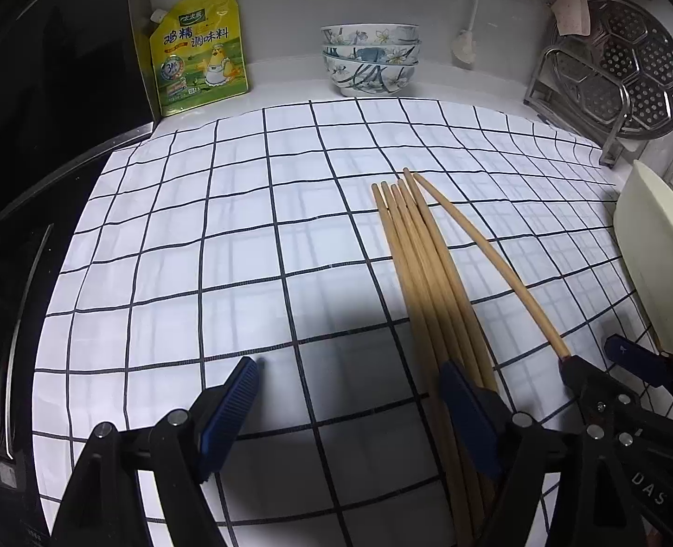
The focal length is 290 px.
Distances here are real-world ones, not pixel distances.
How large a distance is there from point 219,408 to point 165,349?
0.221 ft

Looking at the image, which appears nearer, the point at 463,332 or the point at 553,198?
the point at 463,332

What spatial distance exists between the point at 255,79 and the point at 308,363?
397mm

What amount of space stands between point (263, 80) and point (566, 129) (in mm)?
536

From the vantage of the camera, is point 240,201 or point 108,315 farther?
point 240,201

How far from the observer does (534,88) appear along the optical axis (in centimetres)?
39.0

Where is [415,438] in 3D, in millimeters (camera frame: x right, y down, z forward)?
(34, 71, 105)

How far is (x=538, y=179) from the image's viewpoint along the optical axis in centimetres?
23.3

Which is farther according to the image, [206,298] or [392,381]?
[206,298]

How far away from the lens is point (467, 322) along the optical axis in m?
0.136

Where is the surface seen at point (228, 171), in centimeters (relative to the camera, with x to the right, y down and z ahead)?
(-8.5, -8.0, 20.3)

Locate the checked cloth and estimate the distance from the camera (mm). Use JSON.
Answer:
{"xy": [238, 235], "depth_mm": 166}

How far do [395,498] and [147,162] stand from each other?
1.015 feet

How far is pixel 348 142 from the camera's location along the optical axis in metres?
0.230

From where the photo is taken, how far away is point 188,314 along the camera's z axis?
0.134 meters

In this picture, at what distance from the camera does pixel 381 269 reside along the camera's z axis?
6.12 inches

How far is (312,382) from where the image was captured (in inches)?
4.68

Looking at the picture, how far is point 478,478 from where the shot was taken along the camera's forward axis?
0.090m
